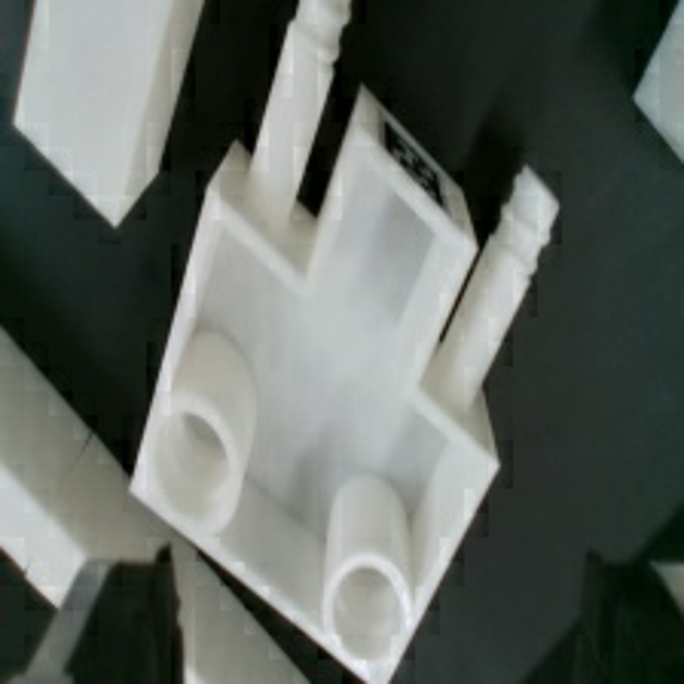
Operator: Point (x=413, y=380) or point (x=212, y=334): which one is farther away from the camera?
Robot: point (x=212, y=334)
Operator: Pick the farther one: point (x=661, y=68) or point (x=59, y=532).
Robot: point (x=59, y=532)
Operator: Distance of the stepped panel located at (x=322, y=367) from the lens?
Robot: approximately 0.179m
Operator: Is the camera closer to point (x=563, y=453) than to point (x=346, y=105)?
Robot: no
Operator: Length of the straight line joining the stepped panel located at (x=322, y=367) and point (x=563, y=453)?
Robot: approximately 0.095m
